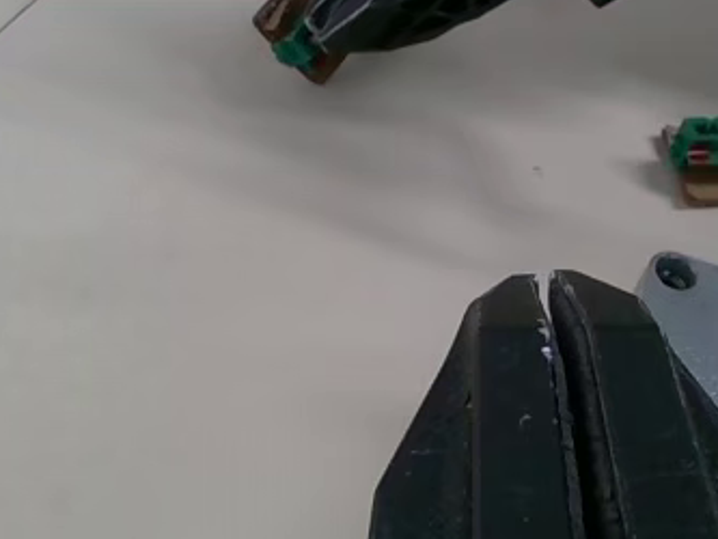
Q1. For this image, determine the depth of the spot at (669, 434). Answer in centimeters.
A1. 6.4 cm

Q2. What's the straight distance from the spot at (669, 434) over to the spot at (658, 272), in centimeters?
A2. 9.0 cm

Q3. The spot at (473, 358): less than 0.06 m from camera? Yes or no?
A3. no

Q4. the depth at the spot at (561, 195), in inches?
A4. 9.2 in

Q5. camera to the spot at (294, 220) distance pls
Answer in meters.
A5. 0.224 m

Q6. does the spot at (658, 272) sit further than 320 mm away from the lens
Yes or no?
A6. no

